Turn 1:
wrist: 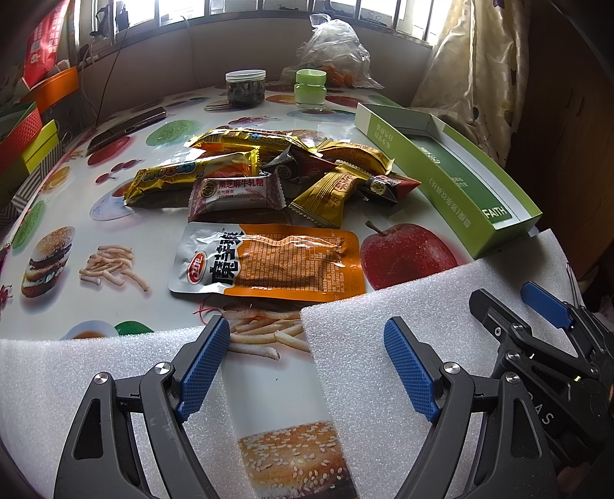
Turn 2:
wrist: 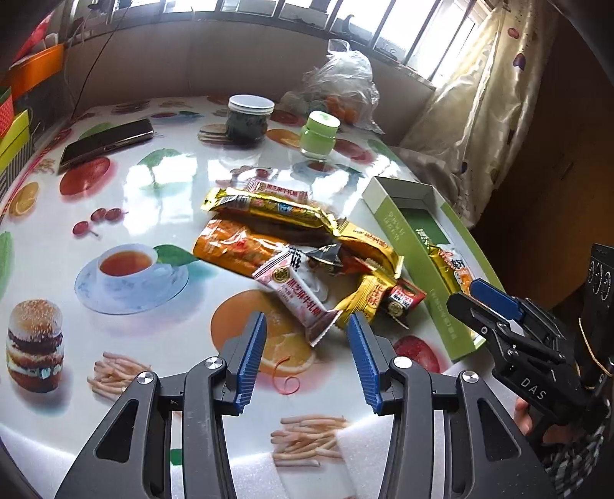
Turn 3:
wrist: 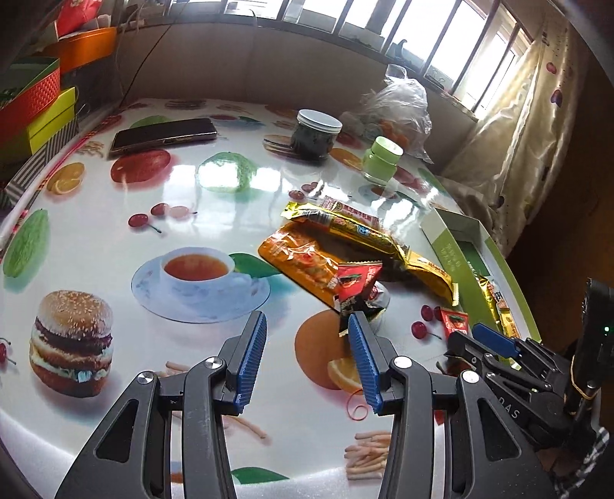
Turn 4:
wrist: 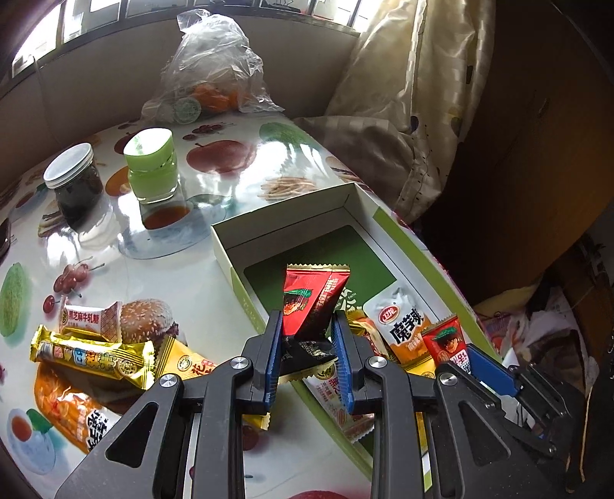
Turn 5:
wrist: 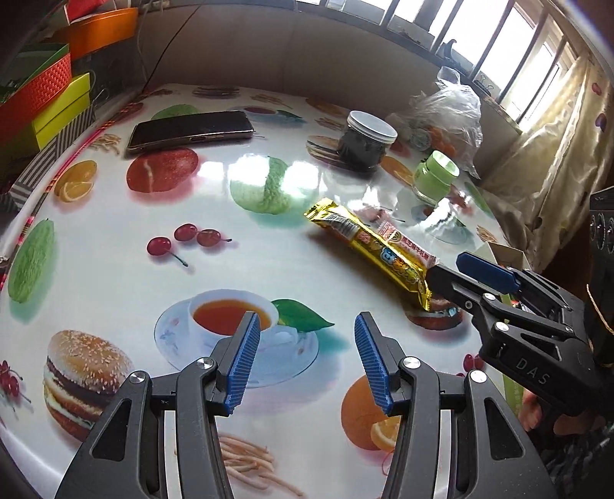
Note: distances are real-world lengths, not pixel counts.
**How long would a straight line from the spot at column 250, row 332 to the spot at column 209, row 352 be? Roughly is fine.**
about 5 cm

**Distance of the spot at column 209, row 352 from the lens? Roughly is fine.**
about 13 cm

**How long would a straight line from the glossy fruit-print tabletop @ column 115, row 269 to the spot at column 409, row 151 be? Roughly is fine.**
about 49 cm

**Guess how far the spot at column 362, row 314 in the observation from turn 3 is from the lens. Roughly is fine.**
about 11 cm

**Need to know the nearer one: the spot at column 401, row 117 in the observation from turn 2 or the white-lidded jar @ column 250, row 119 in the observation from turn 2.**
the white-lidded jar @ column 250, row 119 in the observation from turn 2

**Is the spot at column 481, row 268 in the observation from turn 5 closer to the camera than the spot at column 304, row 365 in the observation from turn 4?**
nope

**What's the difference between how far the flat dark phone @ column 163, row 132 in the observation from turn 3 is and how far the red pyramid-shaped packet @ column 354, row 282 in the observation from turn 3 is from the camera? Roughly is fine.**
about 8 cm

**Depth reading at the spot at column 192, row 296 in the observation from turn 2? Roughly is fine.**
about 17 cm

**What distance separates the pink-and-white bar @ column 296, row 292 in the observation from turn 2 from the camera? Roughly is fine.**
about 17 cm

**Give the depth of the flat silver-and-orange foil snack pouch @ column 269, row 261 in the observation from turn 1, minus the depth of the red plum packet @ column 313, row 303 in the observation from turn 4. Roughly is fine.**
3 cm

